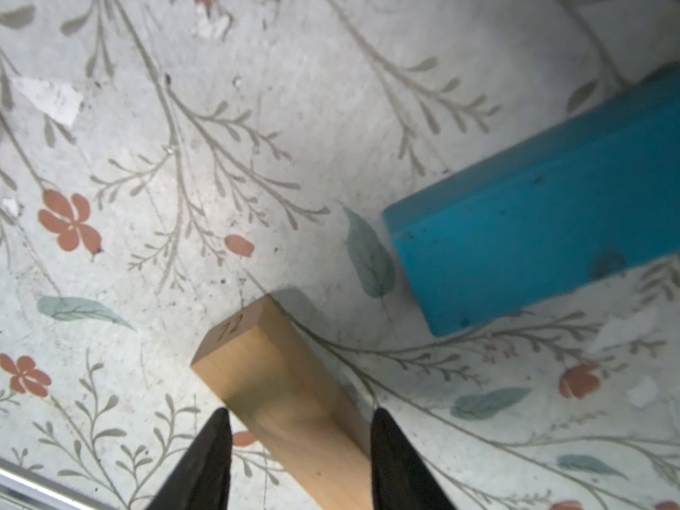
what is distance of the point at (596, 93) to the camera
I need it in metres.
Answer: 0.076 metres
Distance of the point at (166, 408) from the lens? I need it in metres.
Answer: 0.110 metres
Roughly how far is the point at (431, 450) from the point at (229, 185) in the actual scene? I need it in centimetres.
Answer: 10.6 centimetres
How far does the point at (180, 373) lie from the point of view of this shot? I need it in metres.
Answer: 0.104 metres
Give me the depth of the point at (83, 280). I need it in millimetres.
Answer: 90 millimetres
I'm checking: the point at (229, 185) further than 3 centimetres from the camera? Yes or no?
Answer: yes
